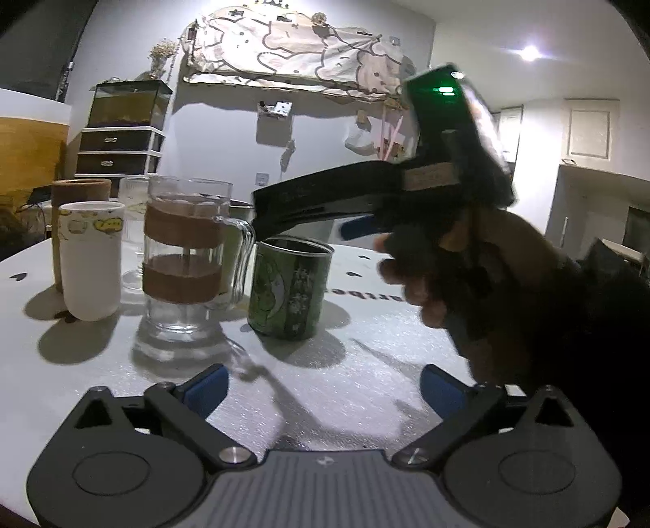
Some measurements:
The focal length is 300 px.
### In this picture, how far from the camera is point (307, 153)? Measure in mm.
1198 millimetres

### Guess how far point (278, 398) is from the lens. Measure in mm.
198 millimetres

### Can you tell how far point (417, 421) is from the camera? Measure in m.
0.200 metres

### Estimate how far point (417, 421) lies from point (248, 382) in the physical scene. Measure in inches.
5.0 inches

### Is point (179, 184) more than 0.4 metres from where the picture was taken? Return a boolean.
false

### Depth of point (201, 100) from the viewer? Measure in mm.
1004 millimetres

